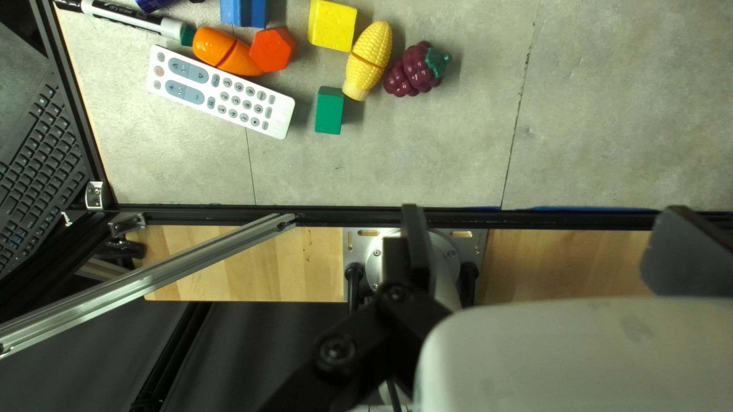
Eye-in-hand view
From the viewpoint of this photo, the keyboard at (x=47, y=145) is 47 cm away.
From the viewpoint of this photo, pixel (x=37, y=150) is 47 cm away.
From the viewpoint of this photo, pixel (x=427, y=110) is 45 cm away.
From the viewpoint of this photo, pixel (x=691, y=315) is 8 cm away.
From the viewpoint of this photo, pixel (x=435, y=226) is 52 cm away.
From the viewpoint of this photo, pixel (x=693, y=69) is 43 cm away.
